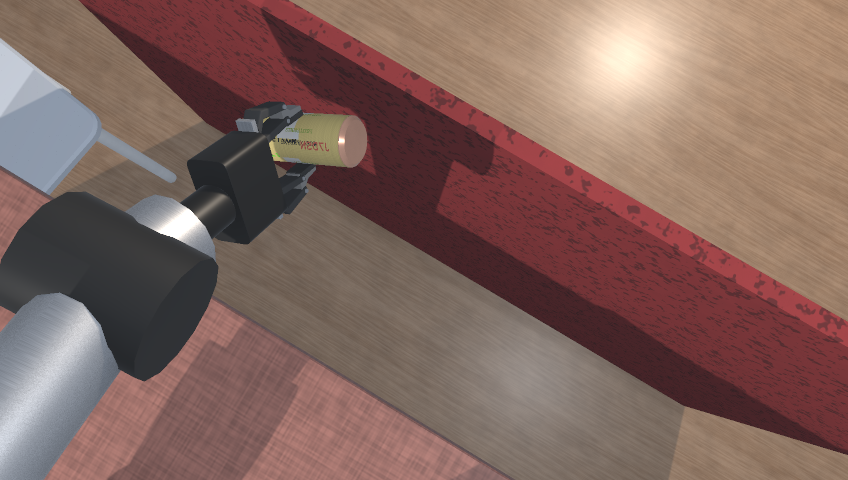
The can at column 321, row 140 lies at a distance from the point at column 23, row 274 of about 30 centimetres.
In camera coordinates, the can at column 321, row 140 has a depth of 67 centimetres.
The offset in depth of the point at column 185, row 96 relative to the point at column 456, row 197 is 63 centimetres.
By my estimate, the point at column 229, row 283 is 176 centimetres from the camera.
The distance from the camera to the point at column 769, row 419 is 117 centimetres.
Comparing the point at column 802, row 163 and the point at column 23, row 274, the more distant object is the point at column 802, row 163.
The picture puts the point at column 794, row 170 at a depth of 182 centimetres.
